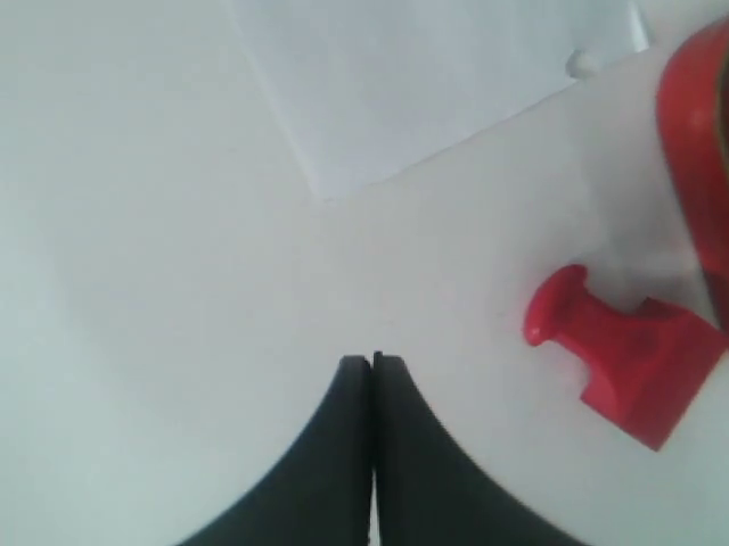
Is point (711, 388) or point (534, 170) the nearer one? Answer: Point (534, 170).
Which one's further back, point (450, 243) or point (342, 455)? Answer: Point (450, 243).
What's the depth of point (527, 193) in this frame in metres? Answer: 0.171 meters.
Point (555, 441) is how far from the camera in metres? Answer: 0.187 meters.
From where this photo was taken, how far away is point (484, 261) in metres? Answer: 0.171 meters.
How far are point (342, 455) and point (555, 441) from each other in metres? Answer: 0.132 meters.
